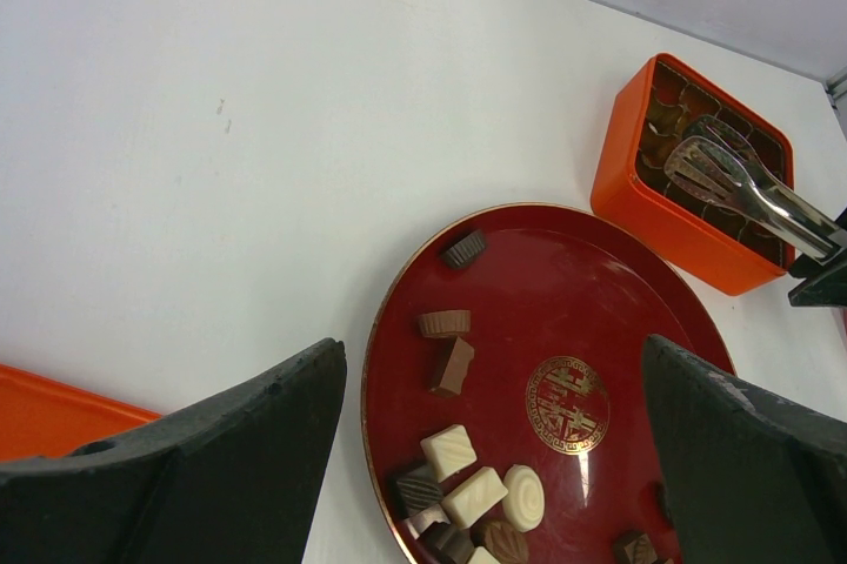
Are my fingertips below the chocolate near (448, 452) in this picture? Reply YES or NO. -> NO
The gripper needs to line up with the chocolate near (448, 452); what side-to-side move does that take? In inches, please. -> left 1.1 in
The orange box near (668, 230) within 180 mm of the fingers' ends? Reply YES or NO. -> NO
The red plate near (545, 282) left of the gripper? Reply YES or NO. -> NO
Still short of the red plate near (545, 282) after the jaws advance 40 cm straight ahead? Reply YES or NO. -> NO
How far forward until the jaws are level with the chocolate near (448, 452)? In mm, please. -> 34 mm
